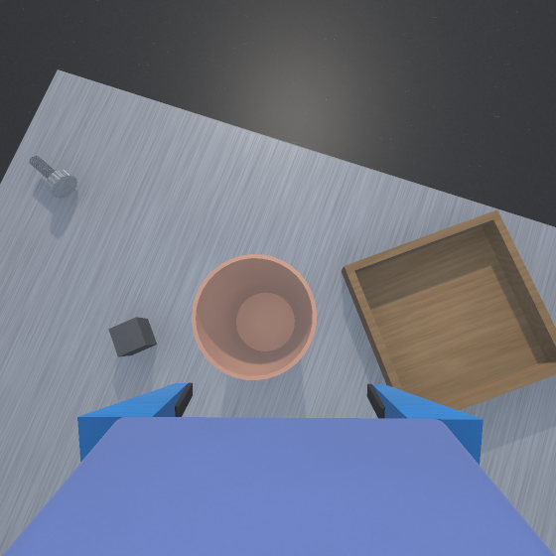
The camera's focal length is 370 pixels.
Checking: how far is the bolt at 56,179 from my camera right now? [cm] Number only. 37.0
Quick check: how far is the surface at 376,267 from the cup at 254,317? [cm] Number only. 12.9
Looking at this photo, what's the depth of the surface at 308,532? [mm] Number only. 64
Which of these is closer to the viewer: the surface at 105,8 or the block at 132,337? block at 132,337
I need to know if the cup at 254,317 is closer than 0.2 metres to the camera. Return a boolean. False
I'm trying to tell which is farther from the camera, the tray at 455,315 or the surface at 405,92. surface at 405,92
